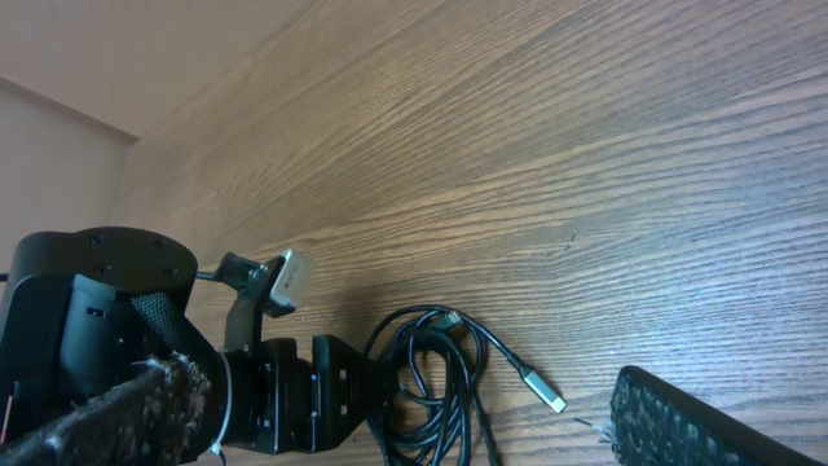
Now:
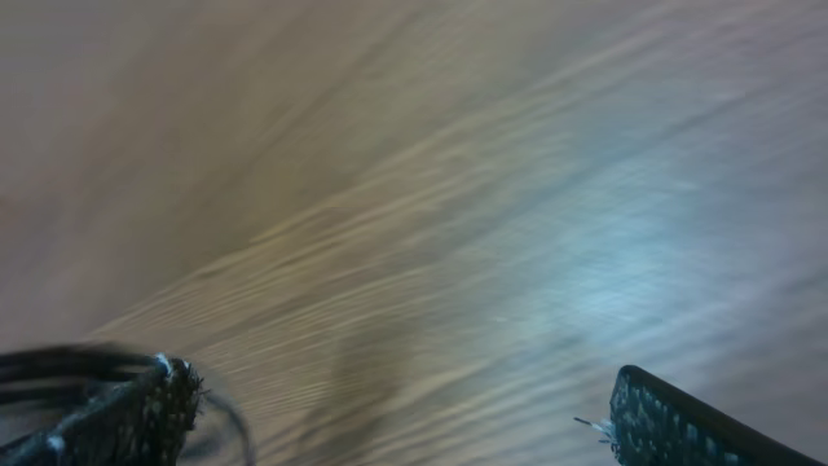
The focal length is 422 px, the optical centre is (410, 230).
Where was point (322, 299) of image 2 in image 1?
[421, 289]
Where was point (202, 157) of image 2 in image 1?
[324, 129]
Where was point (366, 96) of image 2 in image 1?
[502, 97]
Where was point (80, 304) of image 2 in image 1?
[191, 243]
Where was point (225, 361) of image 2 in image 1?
[315, 326]
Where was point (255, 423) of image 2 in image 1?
hidden
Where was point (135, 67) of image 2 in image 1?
[273, 35]
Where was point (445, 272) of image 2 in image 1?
[558, 291]
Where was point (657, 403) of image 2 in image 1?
on the gripper
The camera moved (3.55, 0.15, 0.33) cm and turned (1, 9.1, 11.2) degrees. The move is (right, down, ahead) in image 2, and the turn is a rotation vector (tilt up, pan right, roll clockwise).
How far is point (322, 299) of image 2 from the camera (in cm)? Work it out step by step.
Same point in image 1: (421, 289)
Lens distortion: small
With the camera's turn undone = (421, 289) rotated by (-1, -9.1, -11.2) degrees = (366, 300)
Shift in x = 366 - 322 = 44 px
Pixels from centre = 366 - 410 = -44 px
Depth = (focal length * move right - pixels from centre * move ahead) / shift = (422 * 3.55 - (-44) * 0.33) / 44 = (1498.1 - (-14.52)) / 44 = 1512.62 / 44 = 34.4 cm
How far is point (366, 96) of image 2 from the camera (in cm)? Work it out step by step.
Same point in image 1: (502, 97)
Lens distortion: small
With the camera's turn undone = (502, 97) rotated by (-1, -9.1, -11.2) degrees = (408, 99)
Shift in x = 408 - 366 = 42 px
Pixels from centre = 408 - 410 = -2 px
Depth = (focal length * move right - pixels from centre * move ahead) / shift = (422 * 3.55 - (-2) * 0.33) / 42 = (1498.1 - (-0.66)) / 42 = 1498.76 / 42 = 35.7 cm
